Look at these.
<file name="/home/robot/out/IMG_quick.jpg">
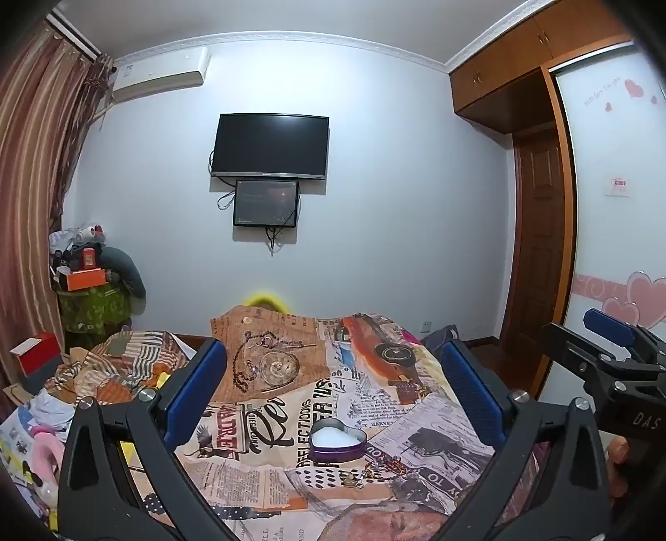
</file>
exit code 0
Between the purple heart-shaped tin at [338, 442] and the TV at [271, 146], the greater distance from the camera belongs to the TV.
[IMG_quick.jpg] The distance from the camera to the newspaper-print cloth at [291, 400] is 0.534 meters.
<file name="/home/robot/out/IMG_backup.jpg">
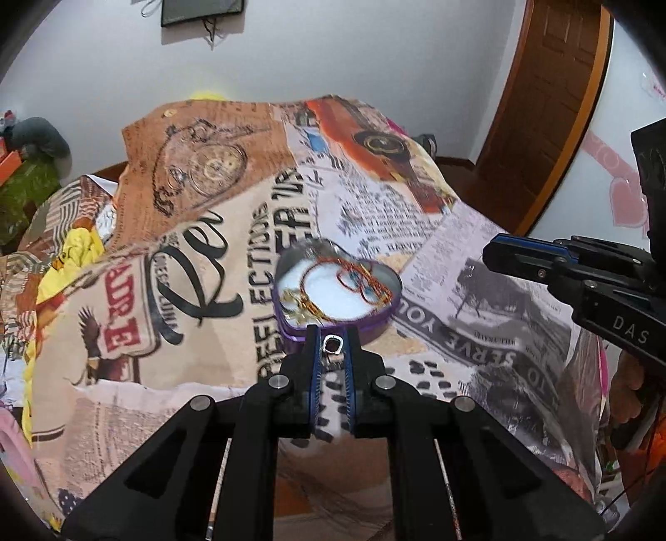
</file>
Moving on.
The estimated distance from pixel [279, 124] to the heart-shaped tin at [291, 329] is 0.546 meters.
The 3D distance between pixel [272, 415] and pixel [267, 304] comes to 0.153 meters.
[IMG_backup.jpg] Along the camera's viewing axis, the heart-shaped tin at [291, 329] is 0.152 meters out.
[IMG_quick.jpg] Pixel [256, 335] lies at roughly 0.807 meters from the camera.
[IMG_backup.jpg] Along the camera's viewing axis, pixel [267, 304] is 0.212 meters out.
